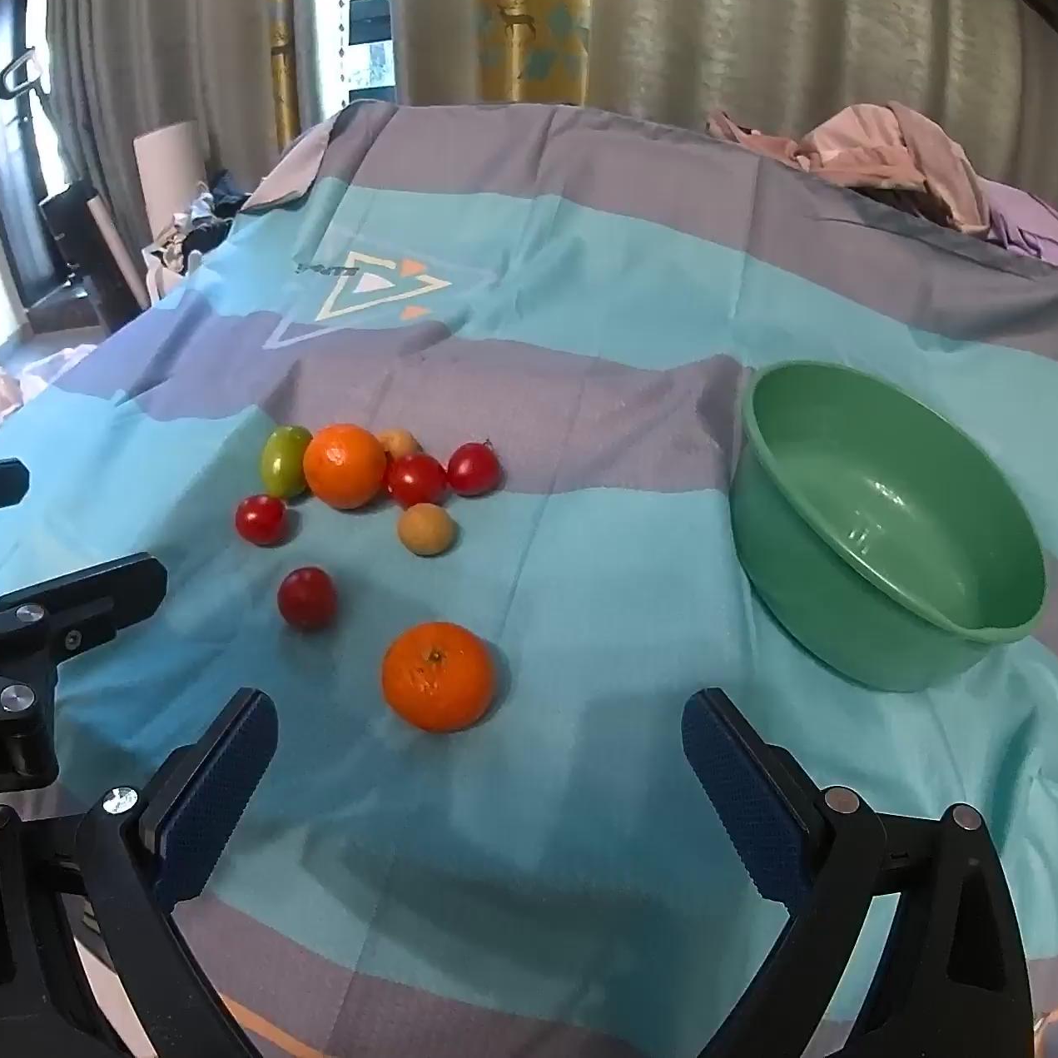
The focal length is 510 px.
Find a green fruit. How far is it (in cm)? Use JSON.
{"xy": [282, 454], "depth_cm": 26.4}
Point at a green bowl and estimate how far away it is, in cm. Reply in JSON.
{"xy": [888, 544], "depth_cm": 25.2}
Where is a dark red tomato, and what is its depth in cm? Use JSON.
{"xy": [305, 598], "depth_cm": 21.2}
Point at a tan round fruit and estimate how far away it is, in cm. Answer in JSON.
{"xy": [425, 526], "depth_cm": 24.1}
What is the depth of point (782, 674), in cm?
19.9
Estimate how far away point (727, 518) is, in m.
0.226
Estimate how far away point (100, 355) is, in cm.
40.8
